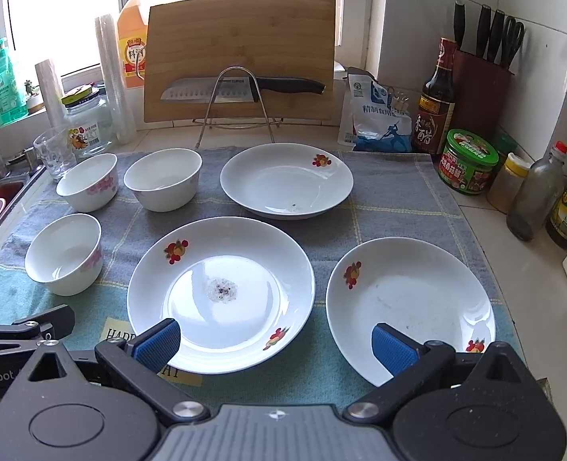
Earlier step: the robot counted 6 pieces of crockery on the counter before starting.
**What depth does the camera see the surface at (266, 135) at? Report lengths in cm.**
57.4 cm

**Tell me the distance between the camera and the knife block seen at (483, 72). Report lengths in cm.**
39.9 cm

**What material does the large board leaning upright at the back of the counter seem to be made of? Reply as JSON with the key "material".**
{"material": "wood"}

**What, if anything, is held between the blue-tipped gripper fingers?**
The grippers are not holding anything.

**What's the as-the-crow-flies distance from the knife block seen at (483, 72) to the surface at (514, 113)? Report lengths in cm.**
10.4 cm

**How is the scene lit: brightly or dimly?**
The scene is brightly lit, with daylight coming from a window.

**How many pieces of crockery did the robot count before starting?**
6 pieces

